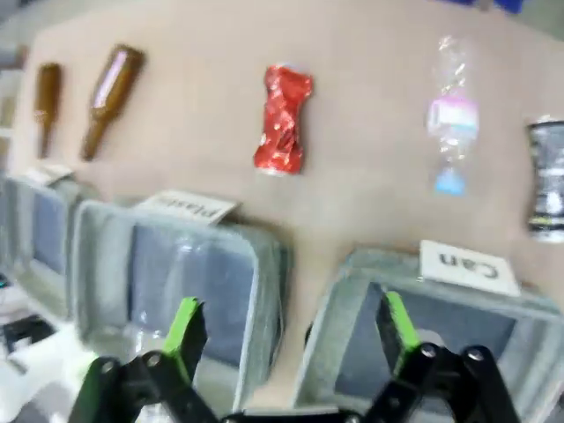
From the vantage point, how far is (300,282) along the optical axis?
38.2cm

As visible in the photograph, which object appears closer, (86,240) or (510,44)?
(510,44)

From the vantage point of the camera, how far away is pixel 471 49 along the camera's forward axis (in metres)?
0.29

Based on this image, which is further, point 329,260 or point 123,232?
point 123,232

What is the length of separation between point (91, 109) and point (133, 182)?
0.14 meters

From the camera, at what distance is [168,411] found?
7.3 centimetres

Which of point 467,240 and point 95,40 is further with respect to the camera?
point 95,40

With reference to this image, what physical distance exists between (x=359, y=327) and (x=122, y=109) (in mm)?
472

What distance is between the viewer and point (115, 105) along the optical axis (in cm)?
42.9

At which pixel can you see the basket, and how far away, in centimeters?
[352, 295], 35.0 centimeters

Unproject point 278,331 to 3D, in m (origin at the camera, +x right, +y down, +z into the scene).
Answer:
(-0.005, 0.130, 0.349)

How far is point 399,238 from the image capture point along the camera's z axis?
1.118ft

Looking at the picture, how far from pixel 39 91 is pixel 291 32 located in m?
0.51

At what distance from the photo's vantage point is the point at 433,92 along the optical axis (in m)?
0.31

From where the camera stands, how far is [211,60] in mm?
398

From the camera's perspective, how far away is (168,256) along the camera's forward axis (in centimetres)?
43.5

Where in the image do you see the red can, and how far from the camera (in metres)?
(282, 120), 0.332 metres

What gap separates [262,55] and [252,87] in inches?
1.77

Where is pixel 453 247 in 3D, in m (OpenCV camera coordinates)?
(0.191, 0.033, 0.322)

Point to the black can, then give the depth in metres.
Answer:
(545, 181), 0.252 metres
